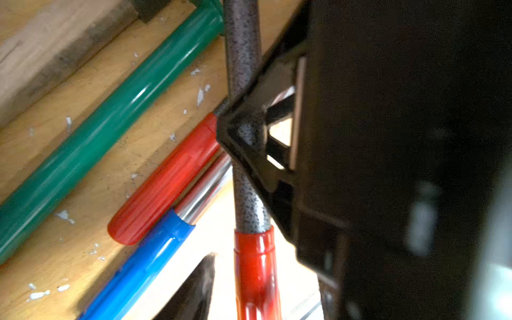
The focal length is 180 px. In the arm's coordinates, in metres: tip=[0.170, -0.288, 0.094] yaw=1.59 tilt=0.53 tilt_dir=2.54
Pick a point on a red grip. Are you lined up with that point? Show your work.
Red grip: pixel (258, 301)
Going straight down, the gripper lands at: (260, 262)
Gap right in the image ~ -0.003 m
Gap up in the image ~ -0.016 m
Image right, in the arm's axes = (cos(yaw), sin(yaw)) = (cos(1.59), sin(1.59)) = (-0.019, 1.000)
Image up, in the arm's axes = (-sin(yaw), cos(yaw)) = (-1.000, -0.019)
Move = gap right * image right + gap up * image up = -0.003 * (-0.019, 1.000) + (-0.016) * (-1.000, -0.019) = (0.016, -0.003) m
Goal = tip + move = (0.170, -0.288) + (0.016, -0.003) = (0.186, -0.291) m
Length of the move = sqrt(0.016**2 + (-0.003)**2) = 0.016 m
Lined up (within 0.02 m)? 0.016 < 0.02, so yes
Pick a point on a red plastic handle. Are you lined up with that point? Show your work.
Red plastic handle: pixel (141, 211)
Going straight down, the gripper lands at: (260, 262)
Gap right in the image ~ -0.072 m
Gap up in the image ~ 0.014 m
Image right, in the arm's axes = (cos(yaw), sin(yaw)) = (cos(1.59), sin(1.59)) = (-0.019, 1.000)
Image up, in the arm's axes = (-sin(yaw), cos(yaw)) = (-1.000, -0.019)
Move = gap right * image right + gap up * image up = -0.072 * (-0.019, 1.000) + 0.014 * (-1.000, -0.019) = (-0.013, -0.072) m
Goal = tip + move = (0.170, -0.288) + (-0.013, -0.072) = (0.157, -0.360) m
Length of the move = sqrt((-0.013)**2 + (-0.072)**2) = 0.073 m
Lined up (within 0.02 m)? 0.073 >= 0.02, so no
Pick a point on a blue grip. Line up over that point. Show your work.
Blue grip: pixel (134, 277)
Going straight down, the gripper lands at: (260, 262)
Gap right in the image ~ -0.078 m
Gap up in the image ~ -0.033 m
Image right, in the arm's axes = (cos(yaw), sin(yaw)) = (cos(1.59), sin(1.59)) = (-0.019, 1.000)
Image up, in the arm's axes = (-sin(yaw), cos(yaw)) = (-1.000, -0.019)
Move = gap right * image right + gap up * image up = -0.078 * (-0.019, 1.000) + (-0.033) * (-1.000, -0.019) = (0.034, -0.077) m
Goal = tip + move = (0.170, -0.288) + (0.034, -0.077) = (0.204, -0.365) m
Length of the move = sqrt(0.034**2 + (-0.077)**2) = 0.084 m
Lined up before the move (within 0.02 m)? 0.084 >= 0.02, so no
